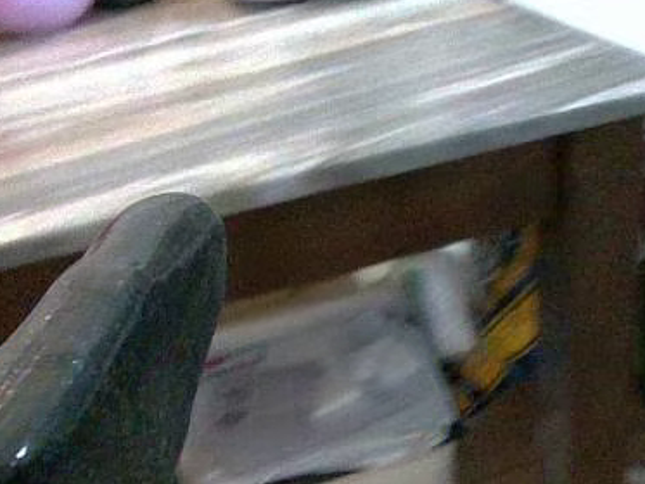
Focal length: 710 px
more distant of point (561, 83) / point (357, 343): Point (357, 343).
more distant of point (619, 265) / point (21, 436): Point (619, 265).
more distant of point (343, 63) / point (436, 388): Point (436, 388).
depth to point (161, 40): 644 millimeters.
3D dist point (161, 40) to point (357, 343): 443 millimeters.
